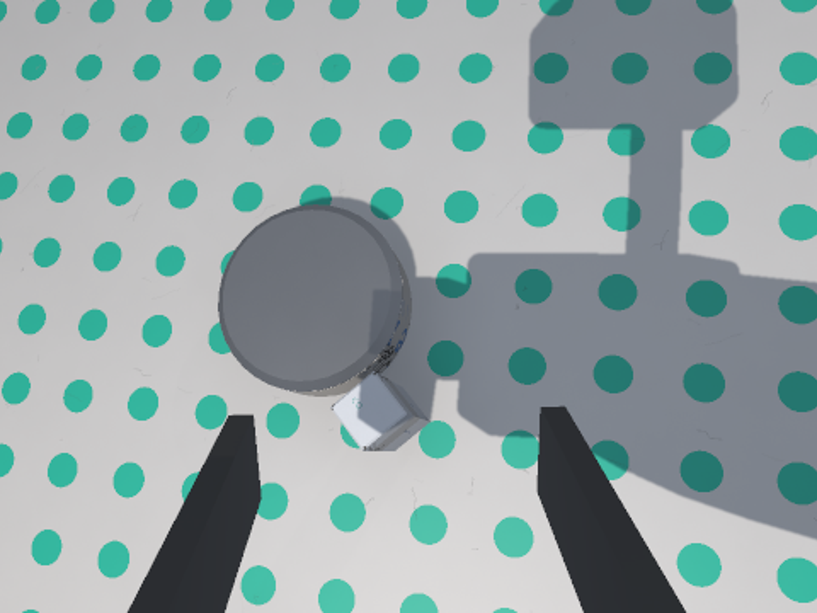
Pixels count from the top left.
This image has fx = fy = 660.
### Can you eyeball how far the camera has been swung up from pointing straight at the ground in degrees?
~15 deg.

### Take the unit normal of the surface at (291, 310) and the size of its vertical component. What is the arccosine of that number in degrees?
~0 deg.

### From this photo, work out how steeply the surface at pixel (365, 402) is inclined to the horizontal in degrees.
~0 deg.

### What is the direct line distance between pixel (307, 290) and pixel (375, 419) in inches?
~3 inches.

